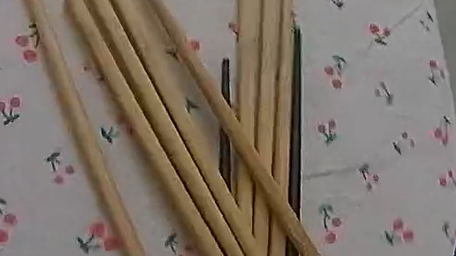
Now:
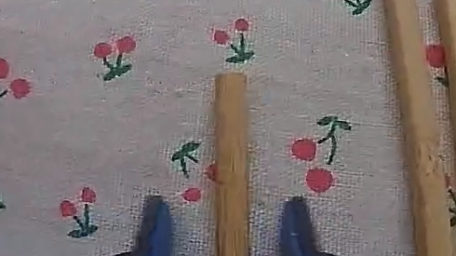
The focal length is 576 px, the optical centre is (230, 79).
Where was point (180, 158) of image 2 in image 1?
out of view
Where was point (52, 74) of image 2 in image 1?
out of view
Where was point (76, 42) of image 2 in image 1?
out of view
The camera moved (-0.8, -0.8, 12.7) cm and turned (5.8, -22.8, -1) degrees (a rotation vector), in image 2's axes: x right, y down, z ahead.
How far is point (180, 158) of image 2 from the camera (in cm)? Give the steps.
In image 1: out of view, so can't triangulate
Depth by eye: about 13.2 cm
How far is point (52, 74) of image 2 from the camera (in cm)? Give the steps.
In image 1: out of view, so can't triangulate
Depth by eye: about 14.0 cm
